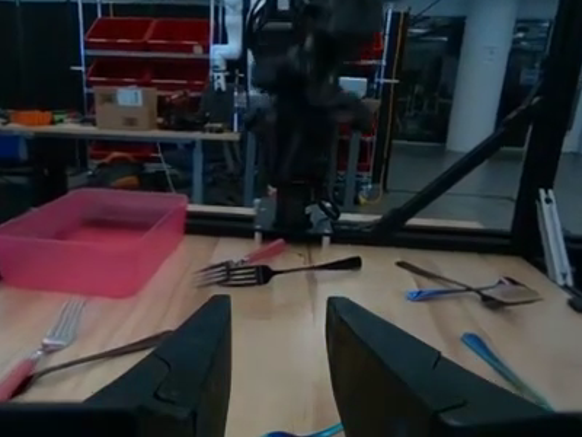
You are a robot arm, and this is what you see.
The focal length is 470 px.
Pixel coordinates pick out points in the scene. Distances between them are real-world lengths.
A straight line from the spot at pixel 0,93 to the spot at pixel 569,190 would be 554.2 centimeters long.
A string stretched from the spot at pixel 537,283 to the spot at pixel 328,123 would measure 36.4 centimeters.
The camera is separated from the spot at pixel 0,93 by 413.2 centimeters.
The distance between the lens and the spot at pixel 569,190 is 492.7 centimeters.
